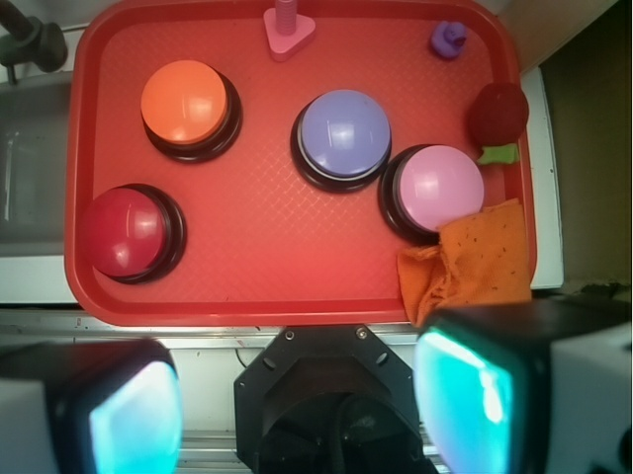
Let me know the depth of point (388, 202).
278 mm, roughly.

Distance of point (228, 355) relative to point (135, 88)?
My estimate is 257 mm.

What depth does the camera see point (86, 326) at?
Its depth is about 288 mm.

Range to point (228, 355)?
Close to 285 mm.

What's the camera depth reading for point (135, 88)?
I'd say 291 mm.

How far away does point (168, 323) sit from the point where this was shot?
Around 271 mm.

